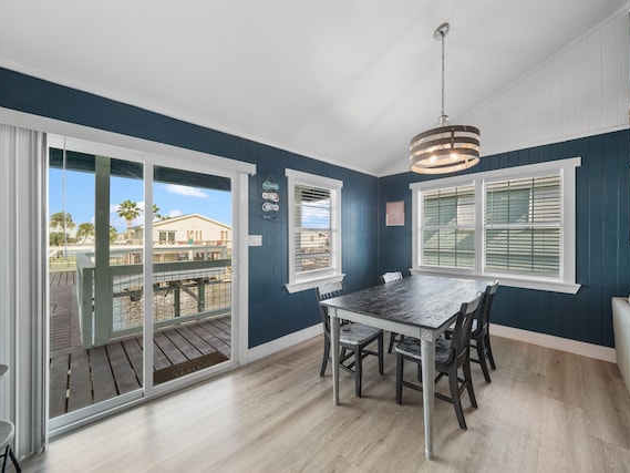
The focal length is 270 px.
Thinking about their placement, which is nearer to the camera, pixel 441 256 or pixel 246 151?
pixel 246 151

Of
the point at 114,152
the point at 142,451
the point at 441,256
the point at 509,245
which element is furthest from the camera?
the point at 441,256

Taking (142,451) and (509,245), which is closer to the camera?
(142,451)

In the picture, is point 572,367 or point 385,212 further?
point 385,212

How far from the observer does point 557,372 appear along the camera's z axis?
8.35 ft

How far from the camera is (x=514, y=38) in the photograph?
2670 mm

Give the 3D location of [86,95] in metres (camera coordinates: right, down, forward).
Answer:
(-1.64, -1.01, 2.02)

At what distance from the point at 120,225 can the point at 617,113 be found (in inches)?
202

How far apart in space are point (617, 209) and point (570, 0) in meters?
2.07

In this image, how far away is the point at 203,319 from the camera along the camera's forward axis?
3.59m

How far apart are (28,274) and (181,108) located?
1.64 meters

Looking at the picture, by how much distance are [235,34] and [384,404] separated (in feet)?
10.0

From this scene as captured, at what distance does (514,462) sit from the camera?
157 cm

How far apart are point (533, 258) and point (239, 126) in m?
3.84

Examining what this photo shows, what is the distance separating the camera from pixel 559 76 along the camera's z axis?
3033mm

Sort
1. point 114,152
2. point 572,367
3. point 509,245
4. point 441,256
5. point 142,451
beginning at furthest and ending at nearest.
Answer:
1. point 441,256
2. point 509,245
3. point 572,367
4. point 114,152
5. point 142,451

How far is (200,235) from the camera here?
2.87m

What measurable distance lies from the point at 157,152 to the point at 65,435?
7.02ft

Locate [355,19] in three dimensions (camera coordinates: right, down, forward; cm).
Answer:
(33, -170, 212)

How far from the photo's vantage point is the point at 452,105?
3535 mm

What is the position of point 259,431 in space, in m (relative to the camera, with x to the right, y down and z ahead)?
(-0.38, 1.36, 1.91)

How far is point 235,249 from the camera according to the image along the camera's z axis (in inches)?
115

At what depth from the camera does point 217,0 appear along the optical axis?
1.77 m
